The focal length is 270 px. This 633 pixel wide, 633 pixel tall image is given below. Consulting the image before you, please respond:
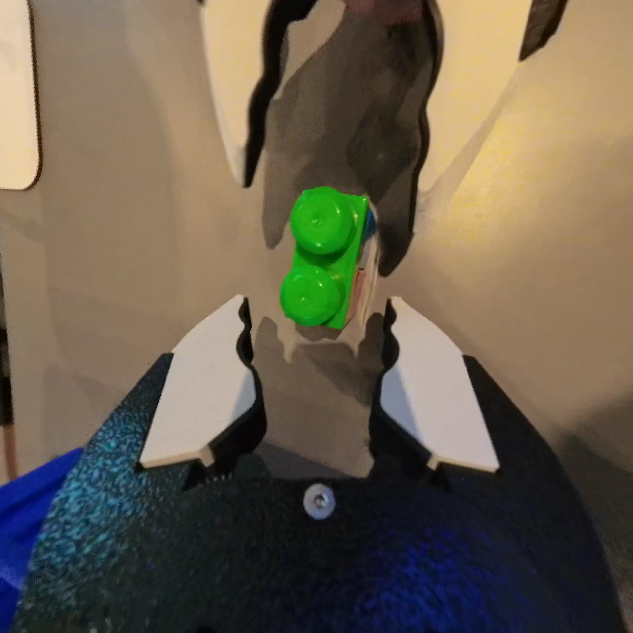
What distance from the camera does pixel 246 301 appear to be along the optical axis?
0.390ft

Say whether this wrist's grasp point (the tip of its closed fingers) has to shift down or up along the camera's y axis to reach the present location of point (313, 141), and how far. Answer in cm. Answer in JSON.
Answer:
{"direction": "up", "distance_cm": 10.8}

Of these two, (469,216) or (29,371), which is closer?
(469,216)

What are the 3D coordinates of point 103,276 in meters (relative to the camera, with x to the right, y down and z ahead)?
(-0.198, -0.037, 0.247)

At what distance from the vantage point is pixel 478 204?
0.514ft

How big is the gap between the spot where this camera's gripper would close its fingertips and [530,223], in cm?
12.9

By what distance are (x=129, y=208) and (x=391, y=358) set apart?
0.831 feet

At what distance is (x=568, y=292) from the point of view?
150 millimetres

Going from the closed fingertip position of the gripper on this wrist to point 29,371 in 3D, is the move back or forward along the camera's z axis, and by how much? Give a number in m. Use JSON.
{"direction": "forward", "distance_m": 0.152}

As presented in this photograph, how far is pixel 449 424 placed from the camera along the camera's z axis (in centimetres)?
6.8

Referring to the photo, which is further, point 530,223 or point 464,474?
point 530,223

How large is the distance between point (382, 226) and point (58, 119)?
0.30 m

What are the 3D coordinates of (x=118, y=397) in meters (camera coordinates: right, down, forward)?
(-0.195, 0.080, 0.262)

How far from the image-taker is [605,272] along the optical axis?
144 mm

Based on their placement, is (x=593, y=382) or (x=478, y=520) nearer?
(x=478, y=520)

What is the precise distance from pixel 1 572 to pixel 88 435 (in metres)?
0.13

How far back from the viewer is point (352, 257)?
12.1cm

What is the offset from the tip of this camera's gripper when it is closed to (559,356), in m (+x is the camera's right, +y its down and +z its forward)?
(0.142, 0.032, 0.011)

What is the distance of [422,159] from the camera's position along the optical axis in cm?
9.9

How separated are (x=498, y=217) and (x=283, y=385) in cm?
18.2

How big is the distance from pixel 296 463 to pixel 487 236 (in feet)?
0.70

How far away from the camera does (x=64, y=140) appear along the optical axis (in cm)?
23.7

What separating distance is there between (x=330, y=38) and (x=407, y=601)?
0.25 m

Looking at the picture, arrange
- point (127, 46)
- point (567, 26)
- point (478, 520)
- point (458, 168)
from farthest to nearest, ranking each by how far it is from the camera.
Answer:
point (127, 46) > point (567, 26) > point (458, 168) > point (478, 520)

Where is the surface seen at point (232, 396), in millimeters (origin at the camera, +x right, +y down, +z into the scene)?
(-24, 22, 75)

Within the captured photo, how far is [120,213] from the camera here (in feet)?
0.76

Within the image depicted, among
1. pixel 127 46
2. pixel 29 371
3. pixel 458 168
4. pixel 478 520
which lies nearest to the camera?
pixel 478 520
